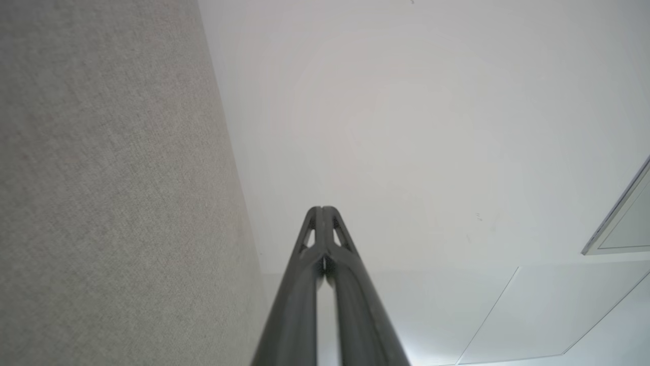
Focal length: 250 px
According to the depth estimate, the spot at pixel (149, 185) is 20.4 cm from the camera.
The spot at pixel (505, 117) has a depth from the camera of 45.6 cm.
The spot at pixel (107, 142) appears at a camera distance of 16.7 cm.
